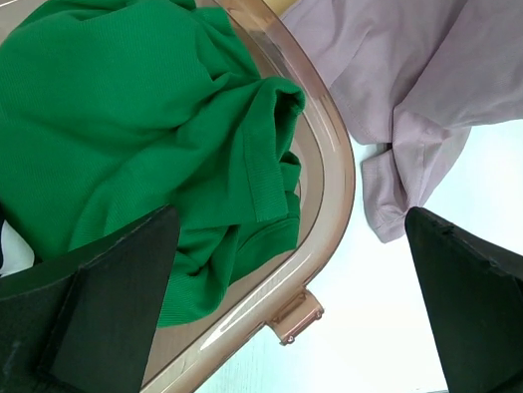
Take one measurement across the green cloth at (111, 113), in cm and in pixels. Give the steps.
True span ≈ 23.2 cm
Edges: (23, 22), (260, 266)
Apparent span = sqrt((260 - 23)^2 + (266 - 22)^2) = 340 px
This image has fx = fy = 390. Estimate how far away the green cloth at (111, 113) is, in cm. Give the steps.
Distance = focal length * true span / apparent span = 390 * 23.2 / 340 = 26.6 cm
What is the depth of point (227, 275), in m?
0.277
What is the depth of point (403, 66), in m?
0.393
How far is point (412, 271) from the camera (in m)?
0.425
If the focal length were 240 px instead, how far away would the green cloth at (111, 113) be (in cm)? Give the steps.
Distance = focal length * true span / apparent span = 240 * 23.2 / 340 = 16.4 cm
